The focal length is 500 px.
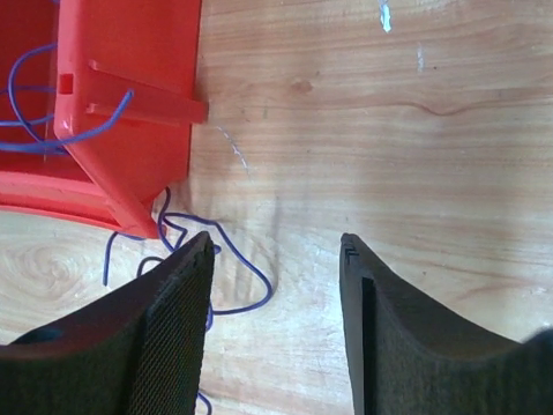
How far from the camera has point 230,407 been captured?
0.767 ft

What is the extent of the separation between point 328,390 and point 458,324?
0.14 m

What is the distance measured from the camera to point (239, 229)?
8.99 inches

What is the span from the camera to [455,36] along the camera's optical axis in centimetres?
18.1

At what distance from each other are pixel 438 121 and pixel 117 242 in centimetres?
17.3

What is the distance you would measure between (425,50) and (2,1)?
0.21 m

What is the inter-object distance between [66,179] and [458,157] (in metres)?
0.16

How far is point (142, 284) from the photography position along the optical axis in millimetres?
105

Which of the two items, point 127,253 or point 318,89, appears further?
point 127,253

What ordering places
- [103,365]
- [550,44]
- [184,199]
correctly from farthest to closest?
[184,199]
[550,44]
[103,365]

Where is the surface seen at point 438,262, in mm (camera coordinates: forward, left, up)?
(187, -62, -21)

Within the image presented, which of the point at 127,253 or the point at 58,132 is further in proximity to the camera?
the point at 127,253

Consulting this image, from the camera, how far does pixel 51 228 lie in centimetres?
28.9

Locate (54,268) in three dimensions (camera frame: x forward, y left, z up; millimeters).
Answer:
(288, 125, -34)

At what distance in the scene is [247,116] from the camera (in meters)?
0.23

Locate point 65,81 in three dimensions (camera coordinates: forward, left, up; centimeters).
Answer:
(16.9, 7.1, 4.3)

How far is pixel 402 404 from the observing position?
7.1 centimetres

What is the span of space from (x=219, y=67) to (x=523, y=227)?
0.484ft

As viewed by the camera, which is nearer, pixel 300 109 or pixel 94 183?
pixel 94 183

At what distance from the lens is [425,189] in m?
0.19

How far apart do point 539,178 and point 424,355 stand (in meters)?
0.13

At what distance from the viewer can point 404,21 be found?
0.622 ft

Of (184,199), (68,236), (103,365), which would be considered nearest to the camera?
(103,365)
